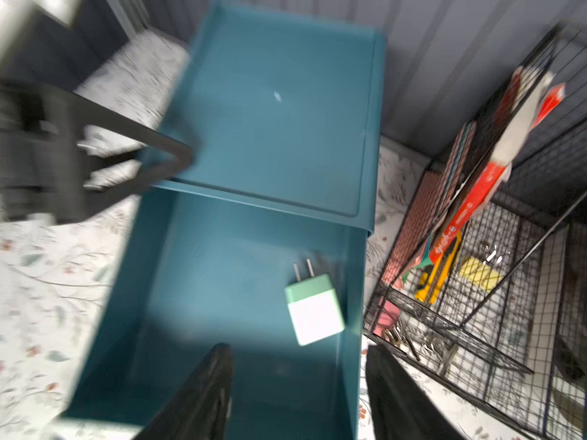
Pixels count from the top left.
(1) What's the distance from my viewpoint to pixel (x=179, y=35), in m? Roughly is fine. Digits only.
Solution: 0.56
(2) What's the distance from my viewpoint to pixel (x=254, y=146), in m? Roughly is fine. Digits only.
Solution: 0.20
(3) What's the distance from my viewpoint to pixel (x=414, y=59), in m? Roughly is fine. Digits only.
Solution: 0.34
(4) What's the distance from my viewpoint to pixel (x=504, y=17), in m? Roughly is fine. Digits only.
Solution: 0.25
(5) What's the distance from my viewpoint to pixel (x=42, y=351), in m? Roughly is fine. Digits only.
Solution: 0.35
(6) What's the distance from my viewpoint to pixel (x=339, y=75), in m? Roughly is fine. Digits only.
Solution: 0.23
